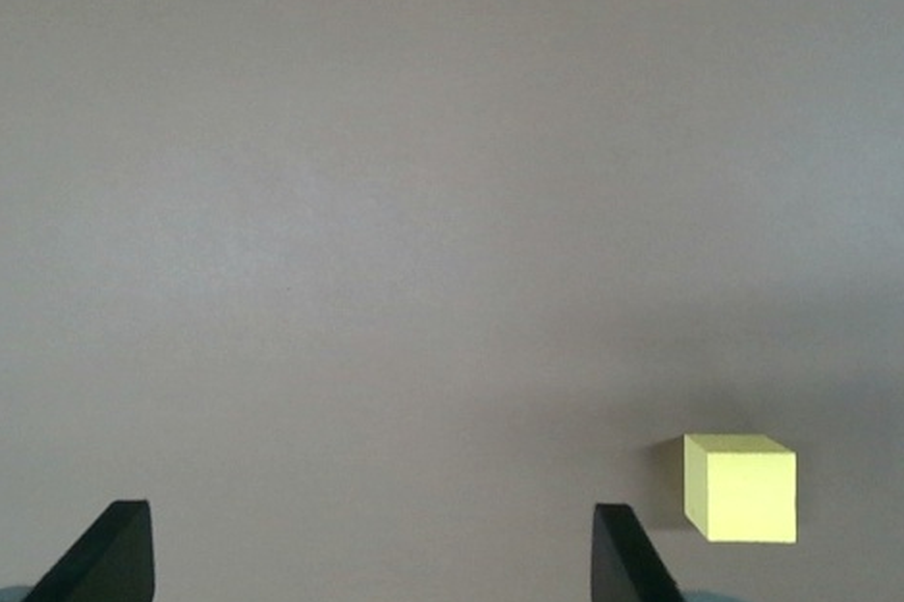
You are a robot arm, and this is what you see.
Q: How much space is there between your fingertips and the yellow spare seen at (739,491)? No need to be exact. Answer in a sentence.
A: Distance is 44 centimetres.
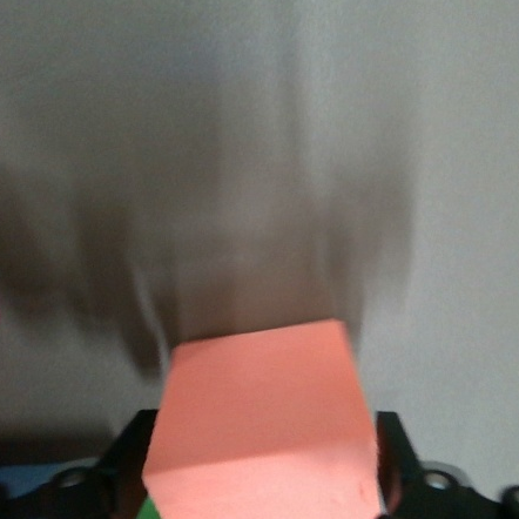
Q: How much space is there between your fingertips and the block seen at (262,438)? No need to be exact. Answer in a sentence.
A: Distance is 5 centimetres.
